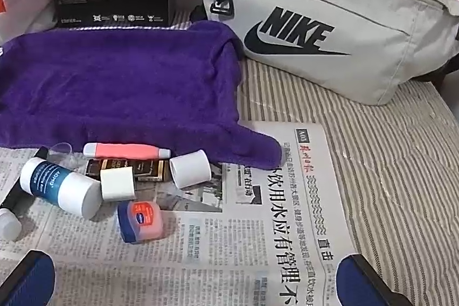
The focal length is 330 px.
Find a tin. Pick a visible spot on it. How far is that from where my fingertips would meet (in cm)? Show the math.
Where the fingertips would meet: at (199, 251), depth ≈ 12.9 cm
Tin: at (140, 220), depth ≈ 26.2 cm
Forward = object depth - fingertip depth = 26.2 - 12.9 = 13.3 cm
Right of the fingertips ≈ -4.6 cm
Down from the fingertips ≈ 1.2 cm
Distance = √(forward² + right² + down²) = √(13.3² + (-4.6)² + 1.2²) = 14.1 cm
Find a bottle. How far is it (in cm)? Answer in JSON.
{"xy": [61, 188], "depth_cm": 26.6}
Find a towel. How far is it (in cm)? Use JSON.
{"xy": [104, 87], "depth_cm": 40.9}
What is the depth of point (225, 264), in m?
0.253
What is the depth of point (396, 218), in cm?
28.7
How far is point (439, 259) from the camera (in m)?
0.252
